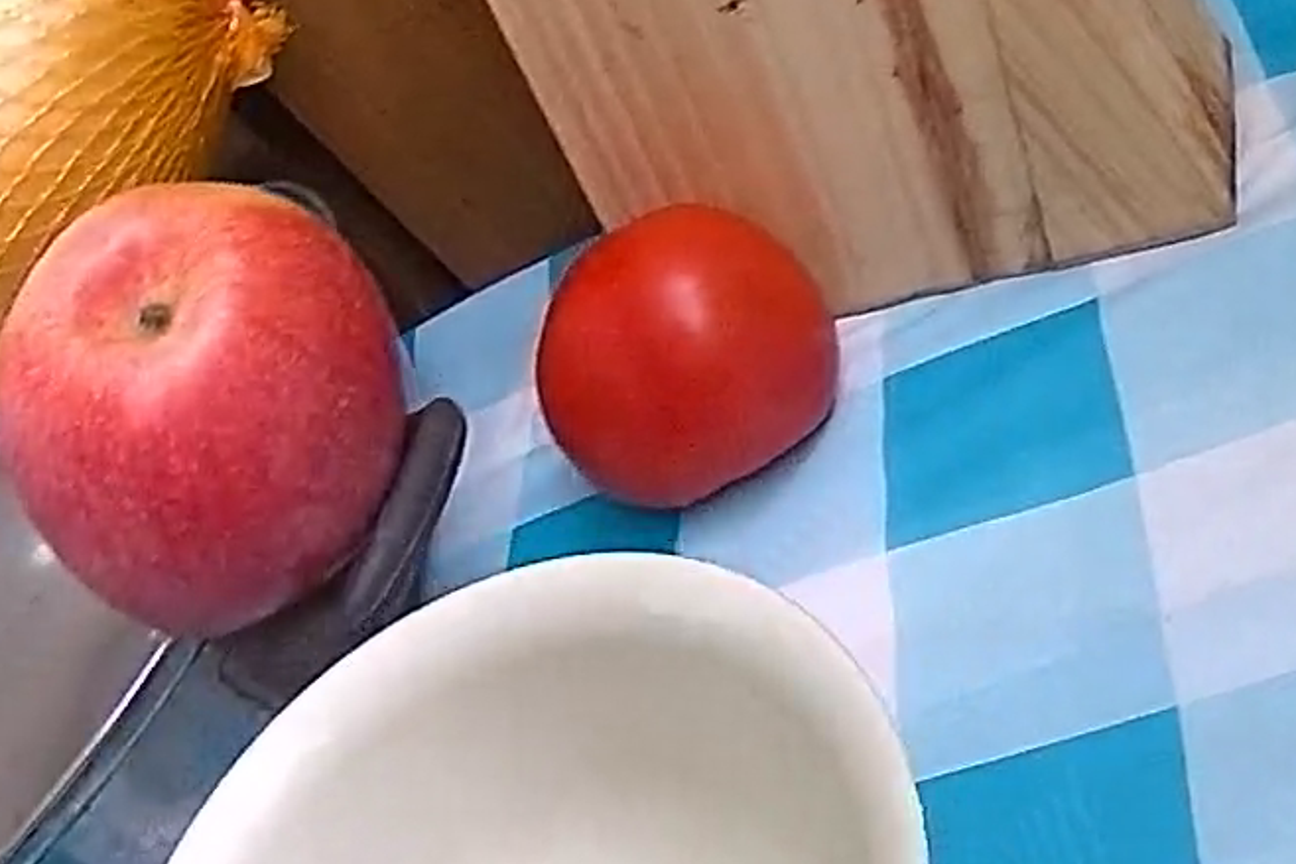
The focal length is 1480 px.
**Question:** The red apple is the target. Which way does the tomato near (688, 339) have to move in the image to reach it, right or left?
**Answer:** left

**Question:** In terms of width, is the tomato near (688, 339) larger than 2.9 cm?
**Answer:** yes

